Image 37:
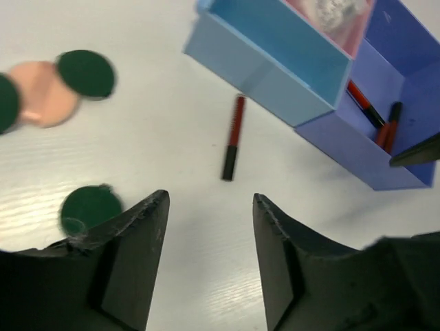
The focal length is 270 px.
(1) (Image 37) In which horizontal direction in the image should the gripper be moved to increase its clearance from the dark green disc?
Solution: Right
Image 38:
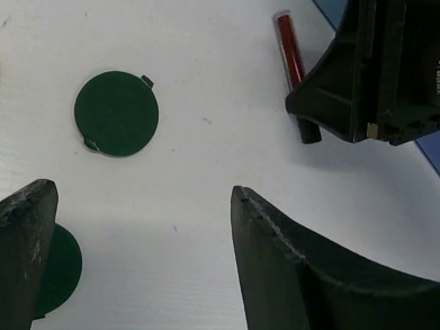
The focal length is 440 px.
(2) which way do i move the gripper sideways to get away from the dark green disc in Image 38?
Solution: Right
